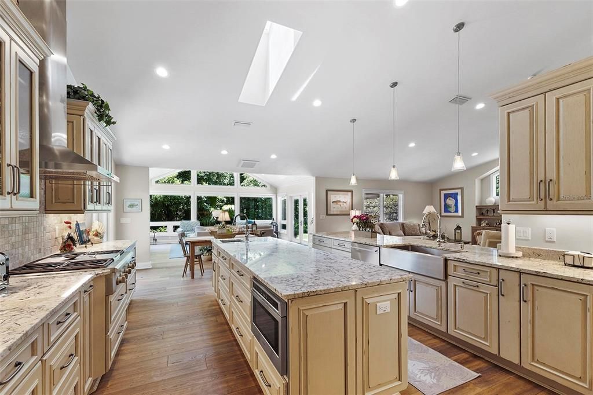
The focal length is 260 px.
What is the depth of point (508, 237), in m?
2.467
